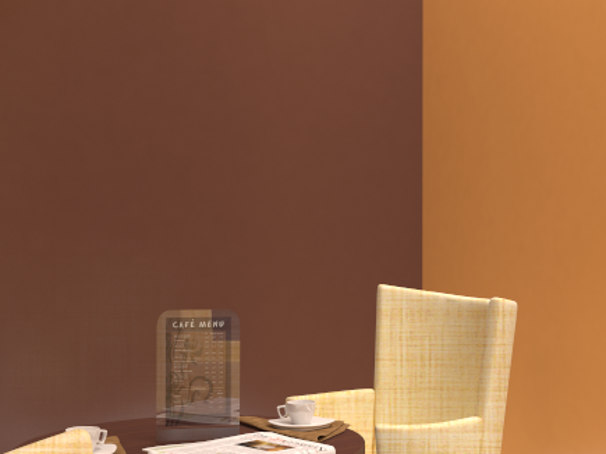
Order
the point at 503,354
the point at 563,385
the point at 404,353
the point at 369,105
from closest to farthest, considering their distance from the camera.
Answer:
the point at 503,354, the point at 404,353, the point at 563,385, the point at 369,105

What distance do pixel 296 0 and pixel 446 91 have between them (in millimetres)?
721

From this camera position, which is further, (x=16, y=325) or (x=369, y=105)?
(x=369, y=105)

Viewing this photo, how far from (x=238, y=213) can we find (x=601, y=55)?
60.9 inches

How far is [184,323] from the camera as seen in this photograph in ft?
10.7

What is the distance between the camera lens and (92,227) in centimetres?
460

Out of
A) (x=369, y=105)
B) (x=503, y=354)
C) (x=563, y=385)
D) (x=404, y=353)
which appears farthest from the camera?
(x=369, y=105)

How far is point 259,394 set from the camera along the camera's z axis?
16.2 ft

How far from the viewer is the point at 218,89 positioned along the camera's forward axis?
4831 mm

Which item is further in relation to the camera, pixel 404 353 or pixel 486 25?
pixel 486 25

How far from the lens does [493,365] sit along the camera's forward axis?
3520mm

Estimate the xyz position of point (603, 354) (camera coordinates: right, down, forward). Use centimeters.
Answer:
(104, 45, 422)

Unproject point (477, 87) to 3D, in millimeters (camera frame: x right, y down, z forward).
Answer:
(695, -561, 4896)

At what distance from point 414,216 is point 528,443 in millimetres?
1135

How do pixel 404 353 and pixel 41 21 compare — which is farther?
pixel 41 21

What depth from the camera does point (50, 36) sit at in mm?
4510

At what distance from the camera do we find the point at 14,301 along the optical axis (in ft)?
14.6

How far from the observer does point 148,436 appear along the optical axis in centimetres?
333

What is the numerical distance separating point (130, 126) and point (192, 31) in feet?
1.46

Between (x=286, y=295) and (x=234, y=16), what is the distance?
3.68 feet

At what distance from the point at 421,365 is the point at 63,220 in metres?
1.41

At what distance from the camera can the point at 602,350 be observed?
4.23 metres

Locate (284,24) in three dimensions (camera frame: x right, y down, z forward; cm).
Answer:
(-7, -81, 496)
